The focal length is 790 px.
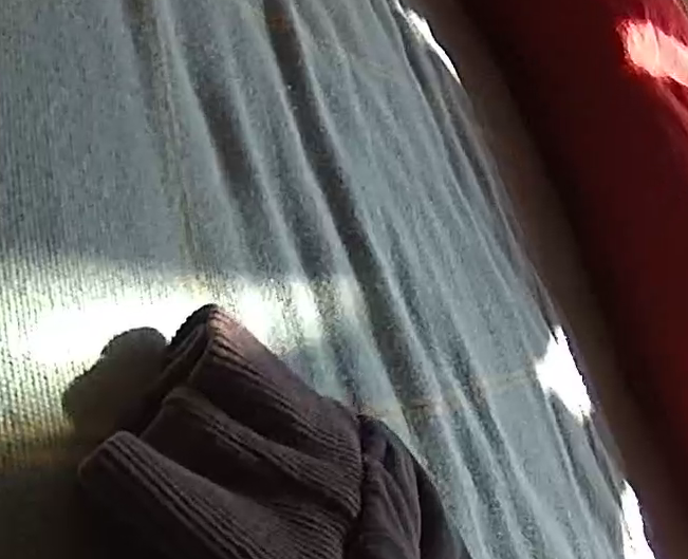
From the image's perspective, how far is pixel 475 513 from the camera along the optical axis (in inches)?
9.85

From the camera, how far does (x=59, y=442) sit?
0.423 feet

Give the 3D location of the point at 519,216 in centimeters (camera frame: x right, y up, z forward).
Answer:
(10.3, 3.9, 46.4)

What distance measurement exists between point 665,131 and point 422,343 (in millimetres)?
377

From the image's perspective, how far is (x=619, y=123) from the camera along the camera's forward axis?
559 mm

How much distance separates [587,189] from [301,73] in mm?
339

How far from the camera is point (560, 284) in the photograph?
18.71 inches

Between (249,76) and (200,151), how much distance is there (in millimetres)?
57

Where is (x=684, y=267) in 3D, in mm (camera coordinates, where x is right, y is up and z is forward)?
(240, 15, 528)

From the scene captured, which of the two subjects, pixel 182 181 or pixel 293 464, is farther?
pixel 182 181

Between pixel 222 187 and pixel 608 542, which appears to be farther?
pixel 608 542

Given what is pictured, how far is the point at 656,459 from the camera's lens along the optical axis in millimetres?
494

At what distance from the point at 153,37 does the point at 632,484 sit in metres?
0.366

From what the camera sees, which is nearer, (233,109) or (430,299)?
(233,109)

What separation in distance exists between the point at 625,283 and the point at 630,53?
0.611 ft

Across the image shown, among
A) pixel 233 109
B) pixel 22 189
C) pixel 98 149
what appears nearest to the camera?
pixel 22 189

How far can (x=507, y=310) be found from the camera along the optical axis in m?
0.368

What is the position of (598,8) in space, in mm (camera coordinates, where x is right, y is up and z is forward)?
(191, 224, 584)

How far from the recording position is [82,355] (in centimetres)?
14.3

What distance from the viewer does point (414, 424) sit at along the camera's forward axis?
0.798ft

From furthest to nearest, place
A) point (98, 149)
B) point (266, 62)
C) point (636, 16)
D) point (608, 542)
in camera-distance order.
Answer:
point (636, 16), point (608, 542), point (266, 62), point (98, 149)

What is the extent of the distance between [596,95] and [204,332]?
50.1cm

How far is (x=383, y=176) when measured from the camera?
31.6cm
